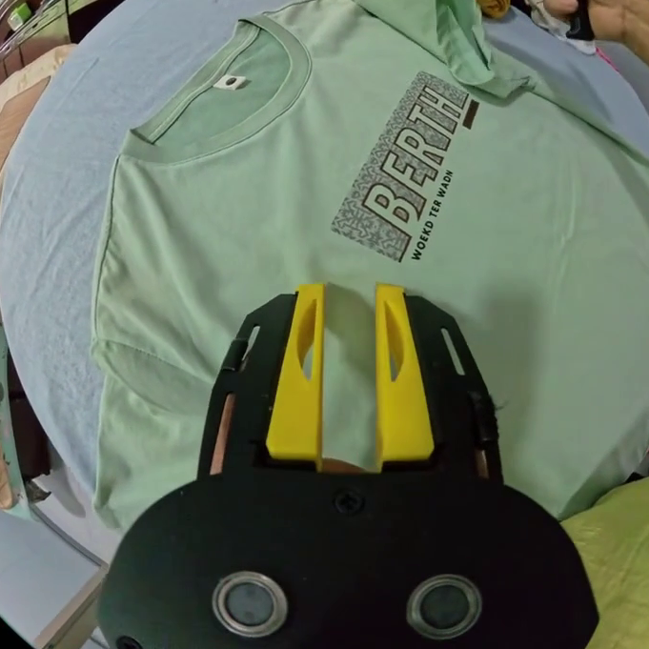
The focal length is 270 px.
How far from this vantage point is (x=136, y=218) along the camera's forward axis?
17.5 centimetres

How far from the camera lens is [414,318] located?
0.324 feet

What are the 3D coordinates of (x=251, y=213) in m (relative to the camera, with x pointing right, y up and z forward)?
(-0.054, 0.078, 0.181)

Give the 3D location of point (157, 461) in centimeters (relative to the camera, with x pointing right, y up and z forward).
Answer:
(-13.2, -11.0, 17.7)

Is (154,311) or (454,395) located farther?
(154,311)

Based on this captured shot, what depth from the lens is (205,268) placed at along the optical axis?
179 millimetres

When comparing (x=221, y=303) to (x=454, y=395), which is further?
(x=221, y=303)

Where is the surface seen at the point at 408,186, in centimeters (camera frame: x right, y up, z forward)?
(6.4, 10.5, 18.2)

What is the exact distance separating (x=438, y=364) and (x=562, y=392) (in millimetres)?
212

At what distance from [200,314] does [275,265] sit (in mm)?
62

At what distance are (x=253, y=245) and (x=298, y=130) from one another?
0.339 feet

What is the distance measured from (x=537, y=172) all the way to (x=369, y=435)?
28.6cm

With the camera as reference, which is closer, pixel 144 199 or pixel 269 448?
pixel 269 448

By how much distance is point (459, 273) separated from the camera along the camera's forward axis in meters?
0.182

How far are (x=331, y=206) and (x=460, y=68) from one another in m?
0.217

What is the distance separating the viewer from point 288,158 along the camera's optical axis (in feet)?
0.592

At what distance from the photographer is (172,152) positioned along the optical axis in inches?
7.04

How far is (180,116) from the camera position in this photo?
0.179 m

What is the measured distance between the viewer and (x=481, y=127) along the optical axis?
18.1cm

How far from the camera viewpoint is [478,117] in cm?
18.1

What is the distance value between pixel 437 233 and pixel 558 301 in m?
0.135
